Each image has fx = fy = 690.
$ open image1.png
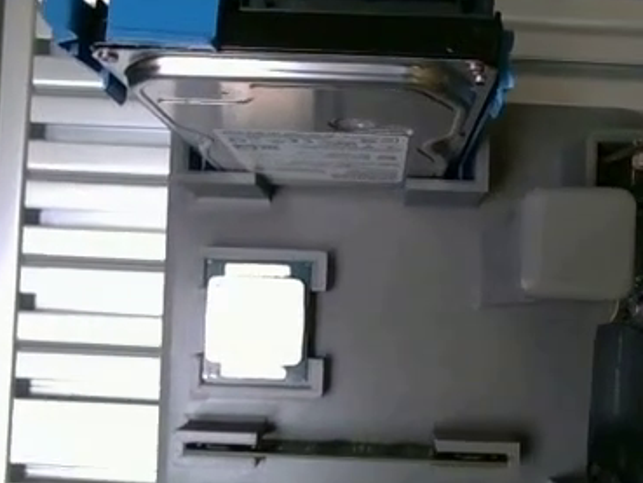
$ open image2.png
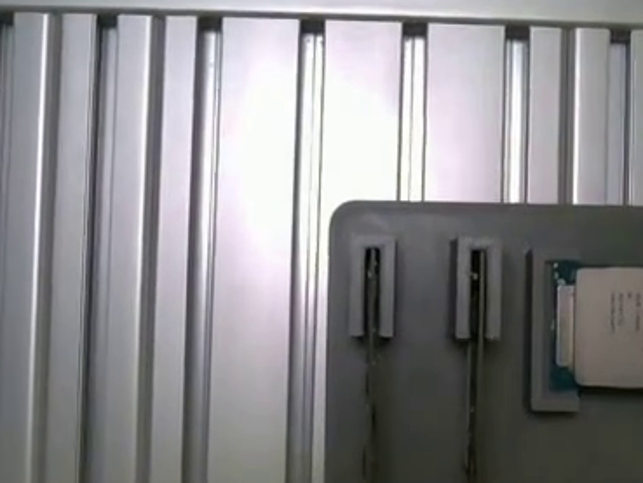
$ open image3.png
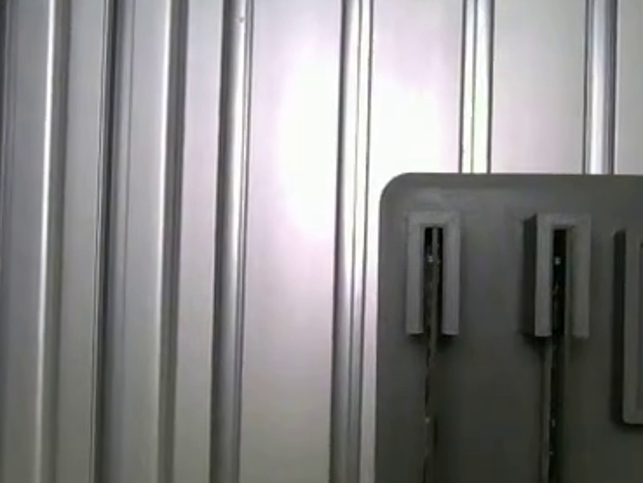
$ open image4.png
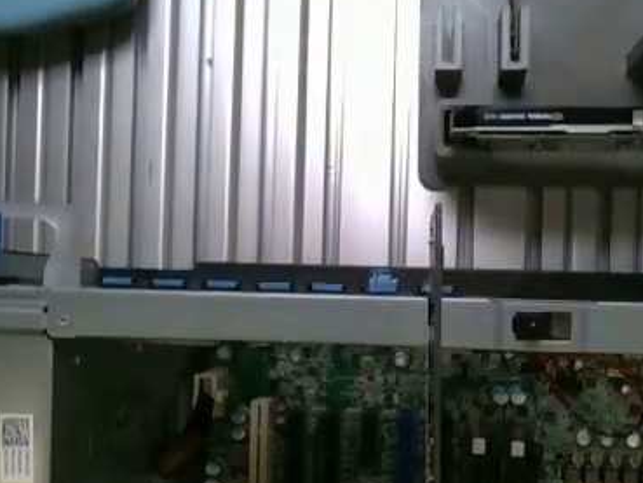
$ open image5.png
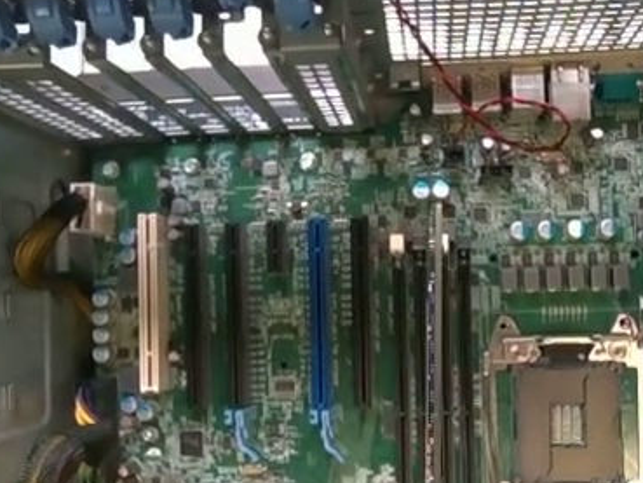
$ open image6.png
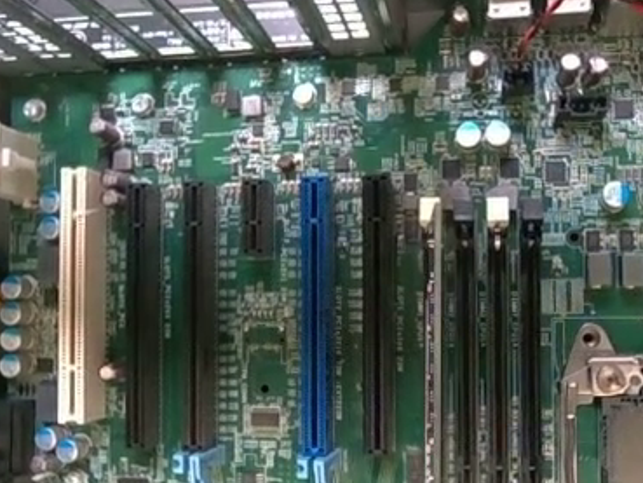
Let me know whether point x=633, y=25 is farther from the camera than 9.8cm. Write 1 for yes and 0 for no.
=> 1
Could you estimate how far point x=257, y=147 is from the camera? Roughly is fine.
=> 24cm
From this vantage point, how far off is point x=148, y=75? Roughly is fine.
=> 25cm
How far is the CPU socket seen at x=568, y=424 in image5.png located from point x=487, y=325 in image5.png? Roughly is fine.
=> 6cm
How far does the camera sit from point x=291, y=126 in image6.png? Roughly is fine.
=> 24cm
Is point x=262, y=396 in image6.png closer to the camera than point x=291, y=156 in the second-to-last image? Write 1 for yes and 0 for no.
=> 1
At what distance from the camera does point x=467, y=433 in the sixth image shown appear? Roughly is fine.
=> 21cm
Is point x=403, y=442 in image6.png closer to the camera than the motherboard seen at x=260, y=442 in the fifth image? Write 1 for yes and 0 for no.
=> 1
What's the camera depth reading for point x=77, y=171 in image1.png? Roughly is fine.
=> 34cm
